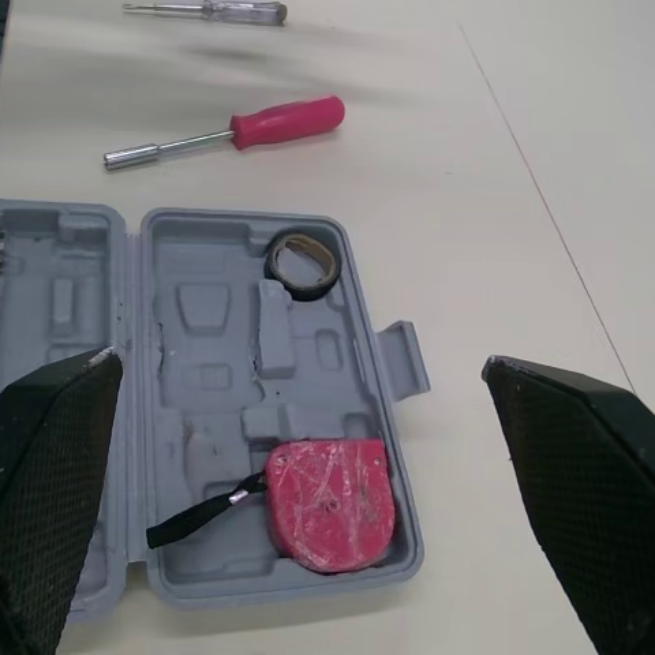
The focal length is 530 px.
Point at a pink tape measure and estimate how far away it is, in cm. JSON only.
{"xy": [328, 487], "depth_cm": 23.7}
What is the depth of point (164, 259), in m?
0.29
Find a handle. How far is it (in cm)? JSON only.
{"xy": [291, 122], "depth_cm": 35.7}
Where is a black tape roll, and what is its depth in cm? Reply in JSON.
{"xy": [298, 242], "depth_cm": 30.9}
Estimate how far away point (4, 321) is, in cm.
25.7
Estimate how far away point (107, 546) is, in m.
0.21
